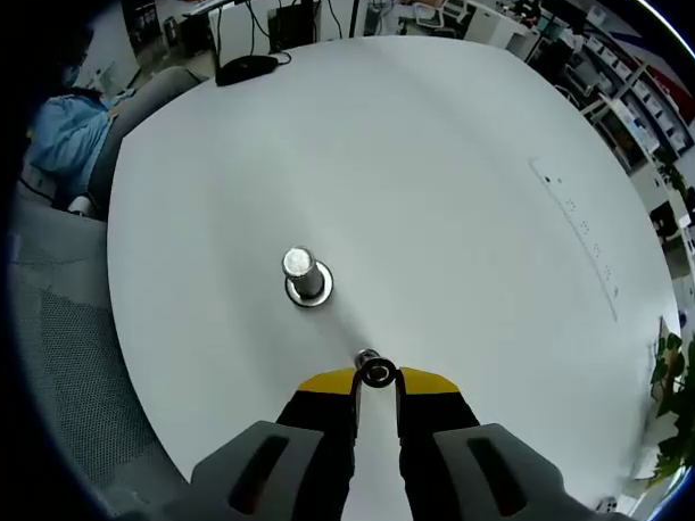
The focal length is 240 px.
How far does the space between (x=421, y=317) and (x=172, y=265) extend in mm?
239

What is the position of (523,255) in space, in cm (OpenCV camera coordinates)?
(18.7, -0.6, 20.7)

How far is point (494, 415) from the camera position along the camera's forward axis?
15.4 cm

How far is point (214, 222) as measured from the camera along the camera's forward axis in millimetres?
207

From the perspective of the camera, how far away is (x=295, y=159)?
0.233m

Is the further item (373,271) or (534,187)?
(534,187)

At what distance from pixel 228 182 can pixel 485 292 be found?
27.8 centimetres

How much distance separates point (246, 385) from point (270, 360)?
0.105 ft

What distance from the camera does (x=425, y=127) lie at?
0.850 ft

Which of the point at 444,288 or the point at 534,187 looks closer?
the point at 444,288

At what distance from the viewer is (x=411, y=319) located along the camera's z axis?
185 millimetres

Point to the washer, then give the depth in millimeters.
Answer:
(377, 369), 116 millimeters

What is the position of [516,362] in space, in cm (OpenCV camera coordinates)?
(15.8, 9.8, 17.1)

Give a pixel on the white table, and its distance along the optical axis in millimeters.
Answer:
(444, 198), 223 millimeters

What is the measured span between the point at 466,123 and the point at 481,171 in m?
0.095

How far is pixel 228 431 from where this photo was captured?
14.7 cm

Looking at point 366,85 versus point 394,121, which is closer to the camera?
point 394,121

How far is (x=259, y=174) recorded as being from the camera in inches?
8.90

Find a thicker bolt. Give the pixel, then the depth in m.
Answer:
[304,273], 0.126 m

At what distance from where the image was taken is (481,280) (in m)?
0.197
